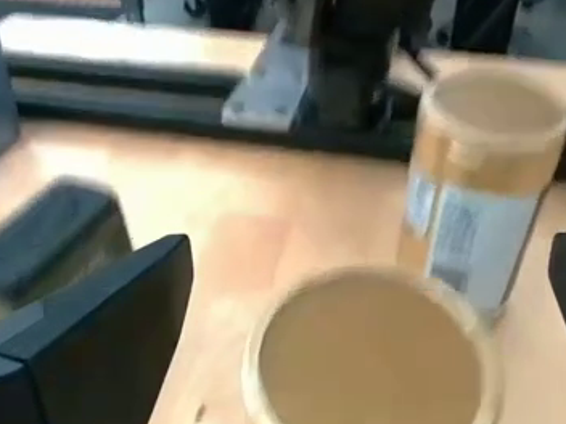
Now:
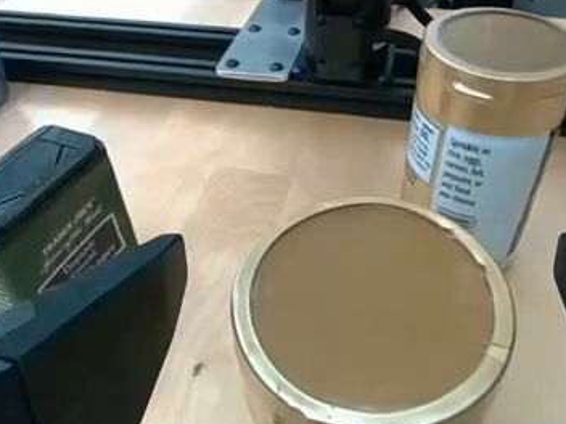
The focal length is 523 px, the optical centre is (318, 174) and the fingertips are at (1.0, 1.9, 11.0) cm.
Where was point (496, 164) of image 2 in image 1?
[488, 221]
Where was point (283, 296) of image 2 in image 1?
[290, 357]
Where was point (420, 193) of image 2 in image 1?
[416, 247]
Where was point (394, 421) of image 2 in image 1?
out of view
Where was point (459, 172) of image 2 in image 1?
[453, 227]
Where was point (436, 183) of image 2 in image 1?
[432, 237]
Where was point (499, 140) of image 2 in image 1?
[491, 198]
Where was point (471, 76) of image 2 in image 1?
[465, 138]
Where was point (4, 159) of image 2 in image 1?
[23, 211]
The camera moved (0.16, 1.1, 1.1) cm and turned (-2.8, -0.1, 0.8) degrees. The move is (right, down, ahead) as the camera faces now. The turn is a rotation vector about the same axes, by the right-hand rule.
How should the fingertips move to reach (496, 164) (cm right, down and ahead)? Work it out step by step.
Match in image 1: (488, 221)
Lens distortion: small
Without the rotation = (488, 221) rotated by (2.8, 0.1, -0.8) degrees = (489, 193)
Parallax in y = 193 - 164 = 29 px
Pixels from centre = 193 - 174 = 19 px
Depth = (focal length * move down - pixels from centre * move ahead) / parallax = (523 * 1.1 - 19 * 1.1) / 29 = (575.3 - 20.9) / 29 = 554.4 / 29 = 19.1 cm
Right of the camera = (x - centre x) * depth / focal length = (496 - 318) * 19.1 / 523 = 6.5 cm
Down from the camera = (y - centre y) * depth / focal length = (164 - 174) * 19.1 / 523 = -0.4 cm
From the fingertips = (right, down, depth) - fingertips = (6.5, -0.4, 19.1) - (1.0, 1.9, 11.0) = (5.5, -2.3, 8.1) cm
Between the fingers? no
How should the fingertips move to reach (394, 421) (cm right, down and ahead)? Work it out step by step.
Match in image 1: out of view, so can't triangulate
Depth by eye ≈ 9.1 cm
Right of the camera = (x - centre x) * depth / focal length = (394 - 318) * 9.1 / 523 = 1.3 cm
Down from the camera = (y - centre y) * depth / focal length = (421 - 174) * 9.1 / 523 = 4.3 cm
From the fingertips = (right, down, depth) - fingertips = (1.3, 4.3, 9.1) - (1.0, 1.9, 11.0) = (0.3, 2.4, -1.9) cm
Between the fingers? maybe
